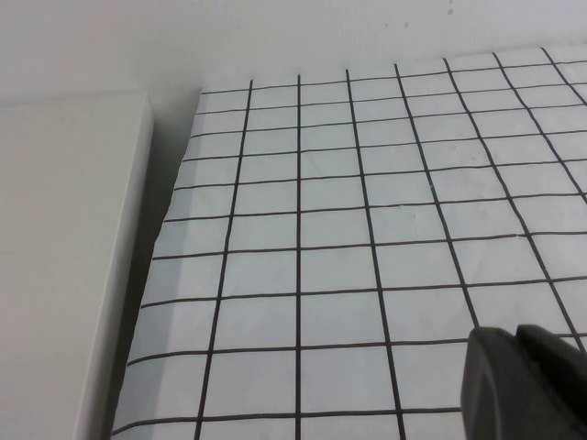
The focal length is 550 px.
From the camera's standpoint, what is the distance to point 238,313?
33.8cm

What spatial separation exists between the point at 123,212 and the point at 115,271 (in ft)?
0.21

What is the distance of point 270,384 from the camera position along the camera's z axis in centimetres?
29.6

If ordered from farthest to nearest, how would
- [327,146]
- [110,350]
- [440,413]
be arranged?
[327,146] → [110,350] → [440,413]

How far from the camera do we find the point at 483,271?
13.58 inches

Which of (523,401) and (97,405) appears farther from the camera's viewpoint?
(97,405)

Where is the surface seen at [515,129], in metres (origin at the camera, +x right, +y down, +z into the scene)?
(0.189, -0.082, 0.466)

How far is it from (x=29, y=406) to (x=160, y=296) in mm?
95

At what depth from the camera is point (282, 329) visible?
325 millimetres

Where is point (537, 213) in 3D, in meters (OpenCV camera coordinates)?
(0.169, -0.010, 0.382)

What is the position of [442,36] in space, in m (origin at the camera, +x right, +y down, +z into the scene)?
(0.155, -0.195, 0.569)

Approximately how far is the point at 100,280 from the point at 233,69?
29.9 centimetres

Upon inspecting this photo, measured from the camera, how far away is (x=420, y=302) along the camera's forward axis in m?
0.33

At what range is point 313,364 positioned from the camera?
0.997 ft

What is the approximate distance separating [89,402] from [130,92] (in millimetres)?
382

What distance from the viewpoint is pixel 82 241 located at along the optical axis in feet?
1.33

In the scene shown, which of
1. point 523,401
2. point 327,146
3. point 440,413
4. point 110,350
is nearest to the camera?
point 523,401

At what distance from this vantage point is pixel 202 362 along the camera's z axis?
1.023 ft

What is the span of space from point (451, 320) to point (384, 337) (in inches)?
1.59

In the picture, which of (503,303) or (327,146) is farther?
(327,146)

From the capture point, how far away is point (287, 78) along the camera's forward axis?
58.6cm

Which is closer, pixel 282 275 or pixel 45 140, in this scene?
pixel 282 275

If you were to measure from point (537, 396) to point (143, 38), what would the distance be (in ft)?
1.82
